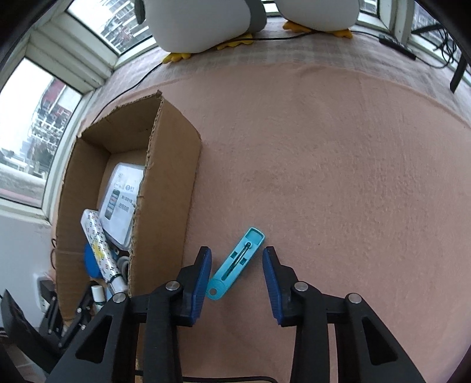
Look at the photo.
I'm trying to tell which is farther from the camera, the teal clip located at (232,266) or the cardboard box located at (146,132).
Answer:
The cardboard box
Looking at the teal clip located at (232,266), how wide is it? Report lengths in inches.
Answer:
About 0.5 in
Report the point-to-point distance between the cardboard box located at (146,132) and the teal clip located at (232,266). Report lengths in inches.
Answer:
About 5.7 in
